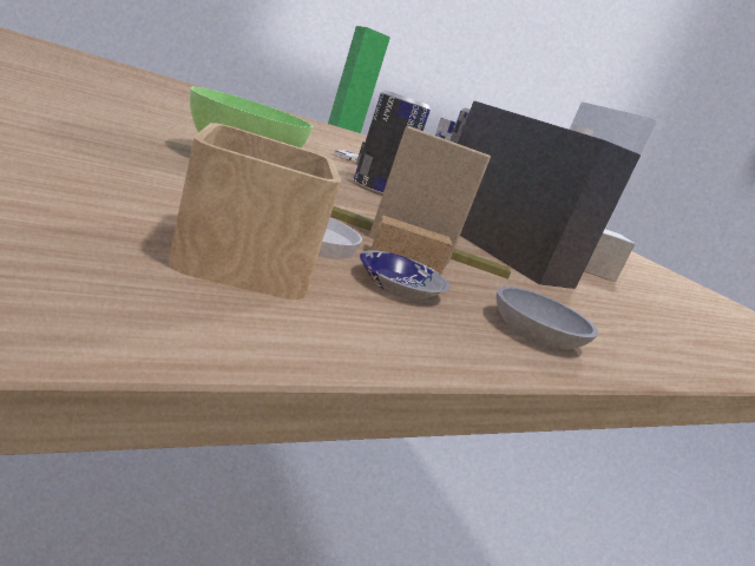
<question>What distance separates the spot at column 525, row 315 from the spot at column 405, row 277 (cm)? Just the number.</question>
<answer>9.1</answer>
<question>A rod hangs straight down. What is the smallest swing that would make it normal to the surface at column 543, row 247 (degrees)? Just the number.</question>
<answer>90</answer>
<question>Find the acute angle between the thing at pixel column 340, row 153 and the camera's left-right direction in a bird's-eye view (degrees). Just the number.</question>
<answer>74</answer>
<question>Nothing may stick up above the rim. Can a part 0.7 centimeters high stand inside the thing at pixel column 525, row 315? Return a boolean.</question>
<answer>true</answer>
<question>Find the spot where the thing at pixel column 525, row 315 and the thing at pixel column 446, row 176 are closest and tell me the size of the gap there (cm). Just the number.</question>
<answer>7.1</answer>
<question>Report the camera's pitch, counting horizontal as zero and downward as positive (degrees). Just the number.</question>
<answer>19</answer>
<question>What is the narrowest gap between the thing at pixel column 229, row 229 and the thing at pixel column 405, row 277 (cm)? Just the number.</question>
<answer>3.6</answer>
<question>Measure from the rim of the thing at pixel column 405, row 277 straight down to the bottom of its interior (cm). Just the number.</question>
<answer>0.9</answer>
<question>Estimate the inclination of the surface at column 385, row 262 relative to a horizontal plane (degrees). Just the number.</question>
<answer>43</answer>
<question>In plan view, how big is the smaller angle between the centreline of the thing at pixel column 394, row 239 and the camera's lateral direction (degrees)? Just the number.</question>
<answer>1</answer>
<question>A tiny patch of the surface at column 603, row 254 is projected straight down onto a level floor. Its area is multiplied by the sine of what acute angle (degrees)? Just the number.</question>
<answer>0</answer>
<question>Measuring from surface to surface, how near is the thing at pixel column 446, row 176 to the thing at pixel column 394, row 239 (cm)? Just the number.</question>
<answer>1.1</answer>
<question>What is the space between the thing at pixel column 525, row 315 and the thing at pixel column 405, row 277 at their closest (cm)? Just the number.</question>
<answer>3.4</answer>
